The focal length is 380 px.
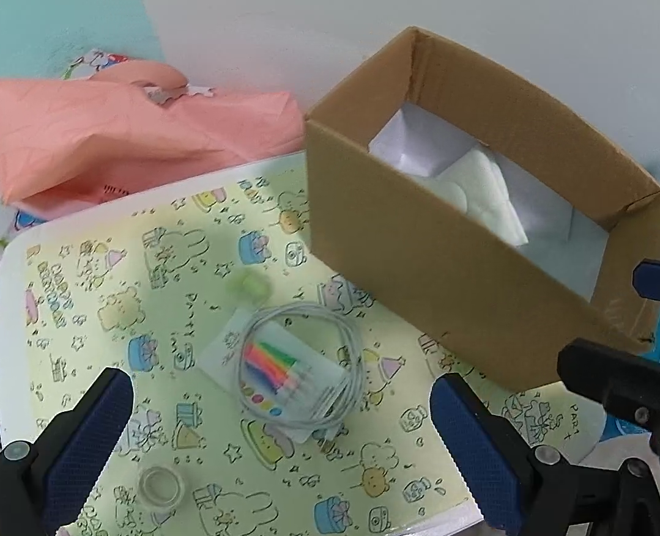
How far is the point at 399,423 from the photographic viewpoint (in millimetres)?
281

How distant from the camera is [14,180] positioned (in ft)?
0.746

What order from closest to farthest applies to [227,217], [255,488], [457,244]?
[457,244] < [255,488] < [227,217]

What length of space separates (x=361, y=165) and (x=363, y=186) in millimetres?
16

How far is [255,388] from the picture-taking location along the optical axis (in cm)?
28.1

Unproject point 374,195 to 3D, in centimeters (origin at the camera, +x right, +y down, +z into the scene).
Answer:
(2.4, -3.9, 19.8)

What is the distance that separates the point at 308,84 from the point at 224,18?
0.134 meters

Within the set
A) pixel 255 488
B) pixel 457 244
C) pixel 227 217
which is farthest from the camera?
pixel 227 217

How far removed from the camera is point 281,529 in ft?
0.794

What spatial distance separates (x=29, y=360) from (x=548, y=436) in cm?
48.0

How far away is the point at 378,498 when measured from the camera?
25.9 cm

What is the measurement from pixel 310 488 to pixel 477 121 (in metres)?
0.307

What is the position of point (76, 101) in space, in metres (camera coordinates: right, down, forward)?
(-0.206, -0.140, 0.237)

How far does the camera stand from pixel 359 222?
0.232m

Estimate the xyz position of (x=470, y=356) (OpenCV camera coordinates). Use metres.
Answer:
(0.113, 0.070, 0.281)

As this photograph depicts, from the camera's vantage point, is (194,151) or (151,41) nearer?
(194,151)

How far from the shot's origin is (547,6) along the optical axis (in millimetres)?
224

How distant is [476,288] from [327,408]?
0.150 metres

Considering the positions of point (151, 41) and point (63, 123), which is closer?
point (63, 123)

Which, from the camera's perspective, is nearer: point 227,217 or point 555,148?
point 555,148

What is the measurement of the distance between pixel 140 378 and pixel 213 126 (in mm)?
273

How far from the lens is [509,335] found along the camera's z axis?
21.7 centimetres

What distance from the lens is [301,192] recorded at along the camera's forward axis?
0.350m
